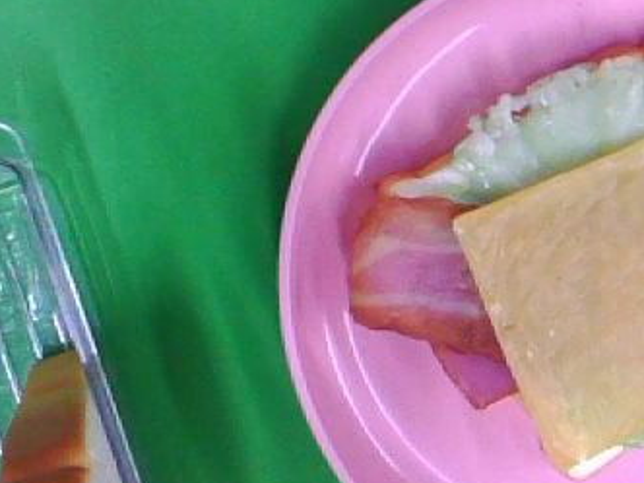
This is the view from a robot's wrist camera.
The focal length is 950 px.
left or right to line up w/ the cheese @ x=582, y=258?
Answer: Right
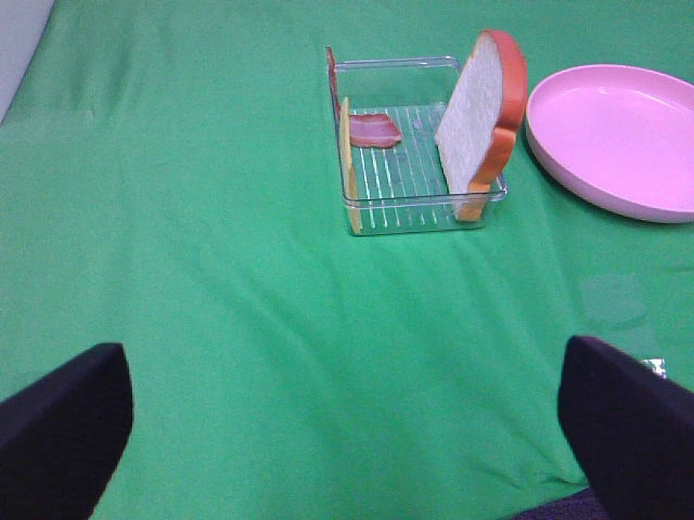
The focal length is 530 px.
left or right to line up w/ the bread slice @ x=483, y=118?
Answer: Right
